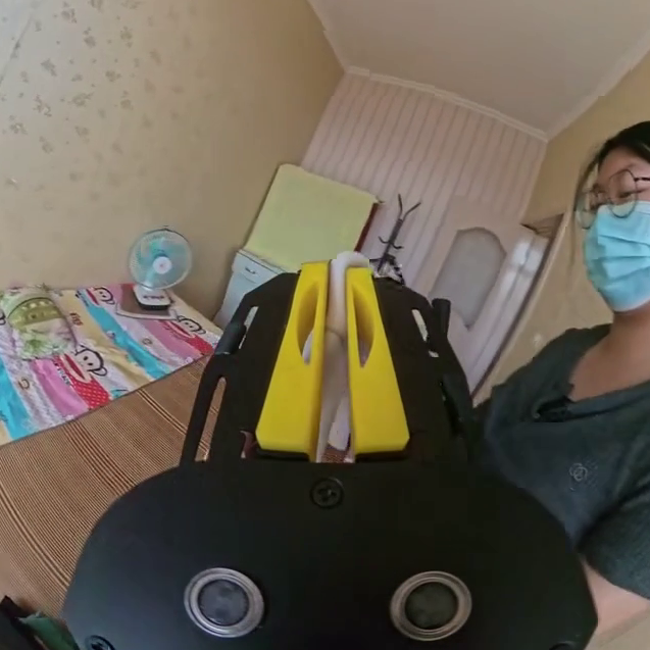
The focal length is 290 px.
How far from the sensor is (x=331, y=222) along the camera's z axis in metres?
2.438

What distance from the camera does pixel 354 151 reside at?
8.261 feet

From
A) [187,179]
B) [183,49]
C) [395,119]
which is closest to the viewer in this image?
[183,49]

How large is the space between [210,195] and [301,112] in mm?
1273

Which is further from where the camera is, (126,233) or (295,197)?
(295,197)

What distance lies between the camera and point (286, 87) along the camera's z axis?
189.9cm

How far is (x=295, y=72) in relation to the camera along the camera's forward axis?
1863 mm

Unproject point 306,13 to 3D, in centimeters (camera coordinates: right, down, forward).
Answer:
(-20.7, -257.7, 147.8)

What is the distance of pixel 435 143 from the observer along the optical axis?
7.424ft

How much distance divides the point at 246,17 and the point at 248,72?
424 millimetres

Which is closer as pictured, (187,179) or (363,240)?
(187,179)

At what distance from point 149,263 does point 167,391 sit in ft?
2.576

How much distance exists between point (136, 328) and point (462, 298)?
252.4cm

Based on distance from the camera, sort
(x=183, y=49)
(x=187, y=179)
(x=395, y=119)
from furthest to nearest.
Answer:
(x=395, y=119)
(x=187, y=179)
(x=183, y=49)

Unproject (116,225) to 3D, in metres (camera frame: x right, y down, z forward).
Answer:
(-1.264, -0.535, 1.398)

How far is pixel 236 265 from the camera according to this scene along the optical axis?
2634 millimetres

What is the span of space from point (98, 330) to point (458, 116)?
10.962ft

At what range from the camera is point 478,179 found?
2.217 m

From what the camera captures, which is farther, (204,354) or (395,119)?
(395,119)

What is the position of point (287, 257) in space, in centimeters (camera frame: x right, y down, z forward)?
(-35.7, -61.8, 261.7)

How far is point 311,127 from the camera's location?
2521 mm

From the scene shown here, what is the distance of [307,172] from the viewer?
7.926 feet

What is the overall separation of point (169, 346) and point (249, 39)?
2088 millimetres
